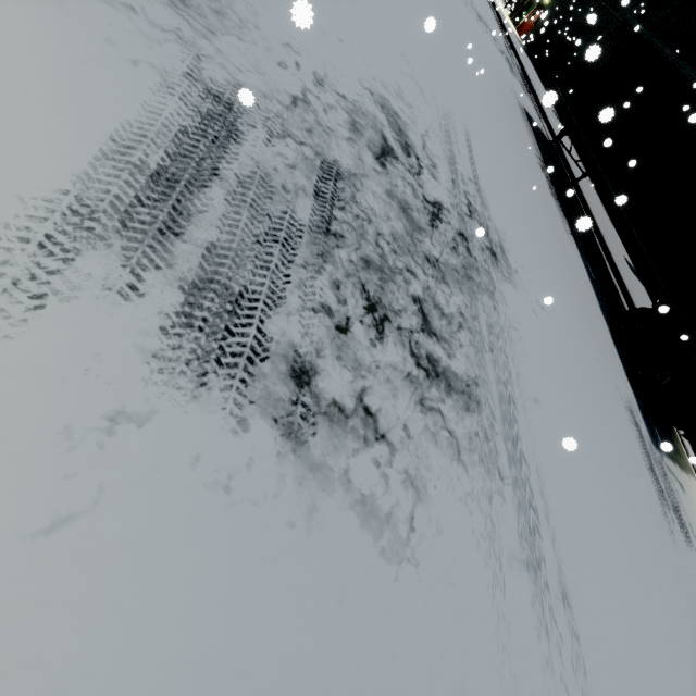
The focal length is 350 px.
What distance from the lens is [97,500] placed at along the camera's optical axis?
4.51ft

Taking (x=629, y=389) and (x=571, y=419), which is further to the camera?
(x=629, y=389)

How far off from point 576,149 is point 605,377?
842 inches

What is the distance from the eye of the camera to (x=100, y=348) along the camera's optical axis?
158 centimetres

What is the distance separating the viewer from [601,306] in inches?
364

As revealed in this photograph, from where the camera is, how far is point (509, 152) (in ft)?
30.8

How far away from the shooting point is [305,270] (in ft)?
8.60

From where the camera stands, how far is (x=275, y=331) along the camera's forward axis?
223 cm

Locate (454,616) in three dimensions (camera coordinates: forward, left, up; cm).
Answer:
(225, -69, -174)

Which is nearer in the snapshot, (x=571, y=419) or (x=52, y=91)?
(x=52, y=91)

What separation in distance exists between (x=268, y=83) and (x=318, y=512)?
3.72 meters

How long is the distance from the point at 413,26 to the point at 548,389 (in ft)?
28.7

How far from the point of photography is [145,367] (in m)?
1.67

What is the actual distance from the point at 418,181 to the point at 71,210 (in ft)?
13.2

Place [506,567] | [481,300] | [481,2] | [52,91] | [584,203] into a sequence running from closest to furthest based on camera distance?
[52,91]
[506,567]
[481,300]
[584,203]
[481,2]

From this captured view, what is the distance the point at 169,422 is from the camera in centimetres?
165

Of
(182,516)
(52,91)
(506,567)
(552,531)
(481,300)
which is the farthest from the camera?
(481,300)

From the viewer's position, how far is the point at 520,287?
561 centimetres

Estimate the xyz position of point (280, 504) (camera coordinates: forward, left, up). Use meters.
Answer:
(1.82, 0.36, -0.82)

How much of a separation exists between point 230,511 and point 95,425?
71cm

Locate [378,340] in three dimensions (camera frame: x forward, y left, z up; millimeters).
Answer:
(2854, -254, 58)

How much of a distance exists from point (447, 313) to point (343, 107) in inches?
108
